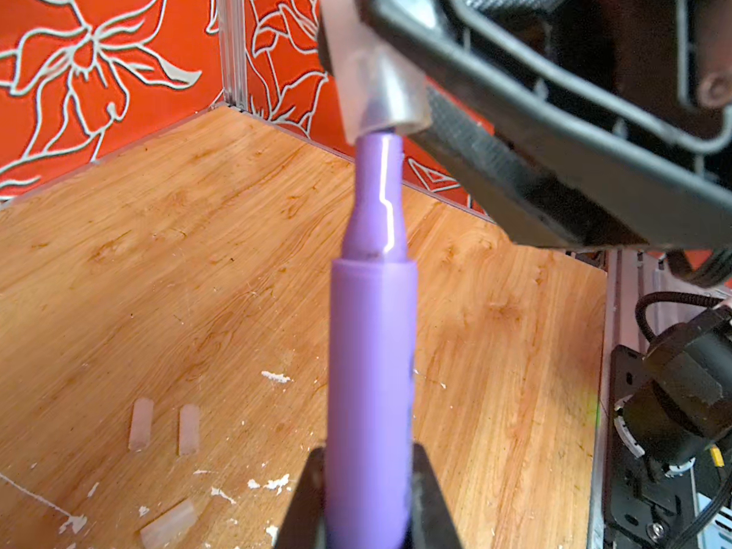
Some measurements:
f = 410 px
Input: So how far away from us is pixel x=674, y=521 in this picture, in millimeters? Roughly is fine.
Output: 372 millimetres.
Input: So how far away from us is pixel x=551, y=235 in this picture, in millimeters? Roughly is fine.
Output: 101 millimetres.
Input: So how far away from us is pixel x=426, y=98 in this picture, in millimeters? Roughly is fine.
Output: 70 millimetres.
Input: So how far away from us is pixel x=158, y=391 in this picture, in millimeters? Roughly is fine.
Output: 383 millimetres.
